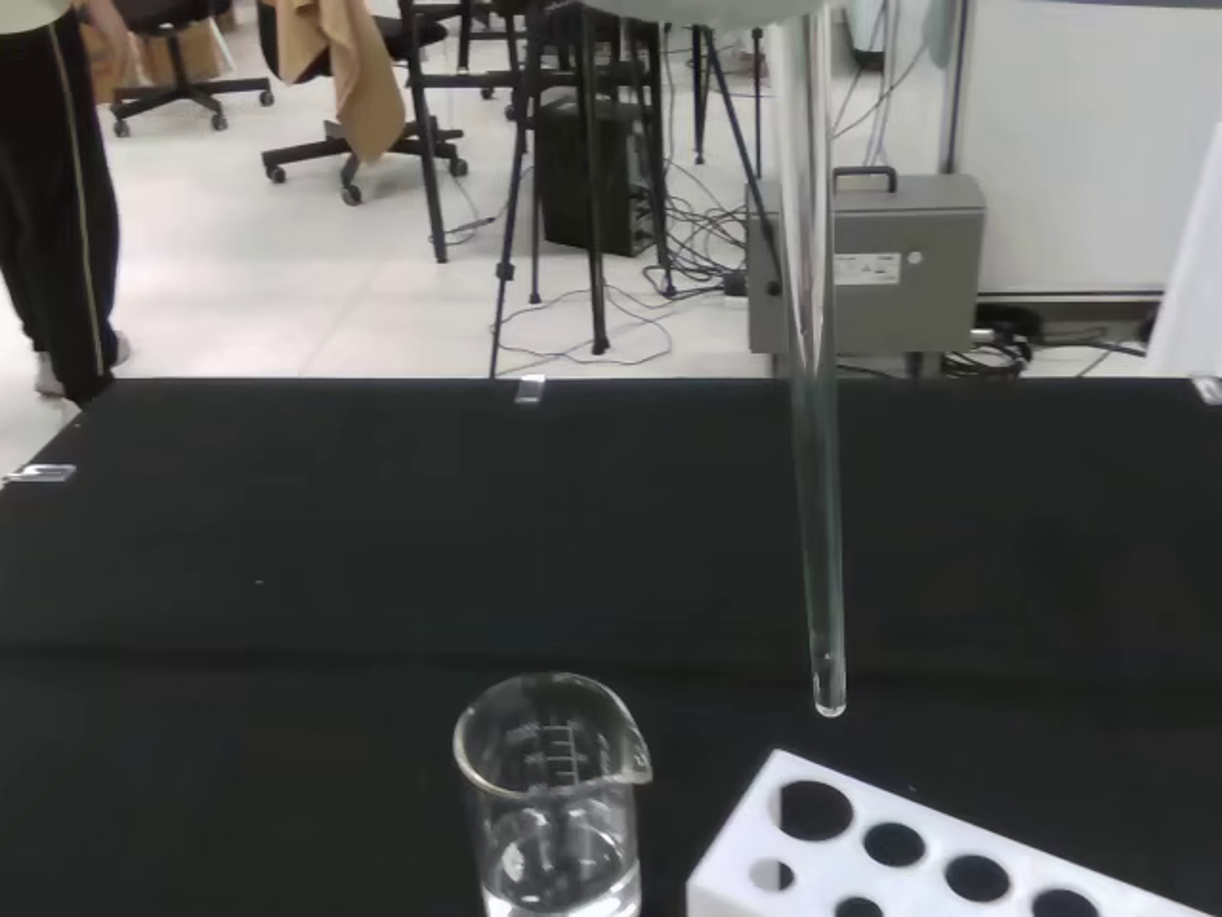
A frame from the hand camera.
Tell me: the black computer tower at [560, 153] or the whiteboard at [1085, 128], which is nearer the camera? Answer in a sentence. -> The whiteboard sits closer.
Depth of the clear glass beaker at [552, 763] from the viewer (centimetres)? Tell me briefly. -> Estimated at 48.2 centimetres.
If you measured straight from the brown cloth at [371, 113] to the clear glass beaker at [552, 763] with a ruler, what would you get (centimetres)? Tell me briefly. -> Best guess: 312.7 centimetres.
